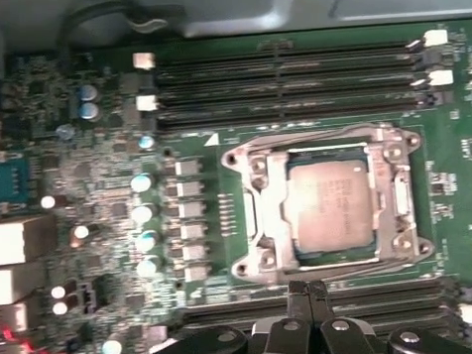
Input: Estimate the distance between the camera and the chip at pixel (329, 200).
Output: 19.3 centimeters
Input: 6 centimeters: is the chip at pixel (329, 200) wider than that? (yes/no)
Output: No
